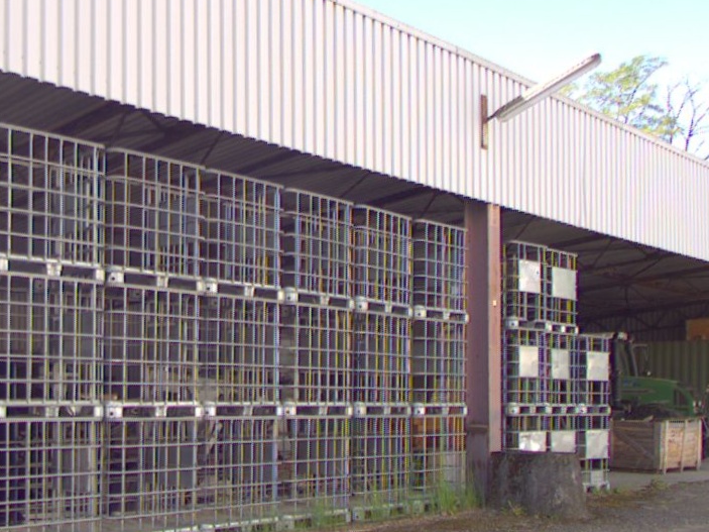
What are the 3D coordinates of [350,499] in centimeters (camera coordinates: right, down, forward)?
(-5, 268, 1218)

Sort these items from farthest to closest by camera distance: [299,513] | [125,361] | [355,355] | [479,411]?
[479,411], [355,355], [299,513], [125,361]

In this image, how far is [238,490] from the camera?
36.5 ft

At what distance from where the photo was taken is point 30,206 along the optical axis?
8.11 m

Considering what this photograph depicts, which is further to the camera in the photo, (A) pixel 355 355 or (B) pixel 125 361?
(A) pixel 355 355

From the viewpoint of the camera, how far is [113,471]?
10.3 meters

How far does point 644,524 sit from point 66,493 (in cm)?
666

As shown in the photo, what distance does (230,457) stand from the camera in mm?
10723

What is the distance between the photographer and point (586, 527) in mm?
11643

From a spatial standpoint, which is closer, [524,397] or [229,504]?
[229,504]

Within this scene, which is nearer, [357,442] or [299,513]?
[299,513]

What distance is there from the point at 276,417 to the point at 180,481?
4.14ft

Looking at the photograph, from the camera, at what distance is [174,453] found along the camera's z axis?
9.44m

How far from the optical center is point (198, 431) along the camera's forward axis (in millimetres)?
11174

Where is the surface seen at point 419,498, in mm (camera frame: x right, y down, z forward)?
(745, 2655, 12236)

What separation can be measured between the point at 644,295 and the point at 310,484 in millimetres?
29441

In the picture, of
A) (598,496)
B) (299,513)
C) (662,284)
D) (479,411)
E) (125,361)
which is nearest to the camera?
(125,361)

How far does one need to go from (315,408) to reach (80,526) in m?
3.19

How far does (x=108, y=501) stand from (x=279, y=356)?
278 cm

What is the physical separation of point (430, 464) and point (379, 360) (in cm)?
172

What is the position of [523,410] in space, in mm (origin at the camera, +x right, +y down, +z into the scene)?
(2374, 2051, 15506)

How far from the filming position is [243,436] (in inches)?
418

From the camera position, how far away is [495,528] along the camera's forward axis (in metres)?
11.3
